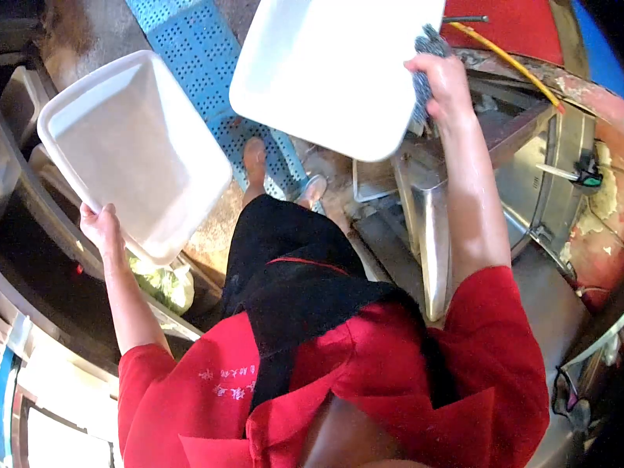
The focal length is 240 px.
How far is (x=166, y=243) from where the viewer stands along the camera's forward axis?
1.429 ft

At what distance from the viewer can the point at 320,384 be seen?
14.1cm

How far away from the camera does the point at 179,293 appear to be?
35.57 inches

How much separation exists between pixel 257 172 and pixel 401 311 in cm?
88.0

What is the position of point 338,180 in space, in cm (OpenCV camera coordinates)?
(13.8, -27.1, 119.5)

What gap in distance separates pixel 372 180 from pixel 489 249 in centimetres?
96.5

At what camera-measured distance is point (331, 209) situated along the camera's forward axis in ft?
4.006

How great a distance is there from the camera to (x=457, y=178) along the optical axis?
248 mm

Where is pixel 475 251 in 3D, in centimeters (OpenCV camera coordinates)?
(19.8, 2.1, 23.9)

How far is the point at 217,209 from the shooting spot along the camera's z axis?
1.092 meters

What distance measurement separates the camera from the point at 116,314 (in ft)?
0.838

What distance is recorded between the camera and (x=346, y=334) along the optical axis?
0.204 m

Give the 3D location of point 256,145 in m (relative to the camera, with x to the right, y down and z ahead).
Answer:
(-0.225, -0.369, 0.931)

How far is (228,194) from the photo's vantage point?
1068 mm
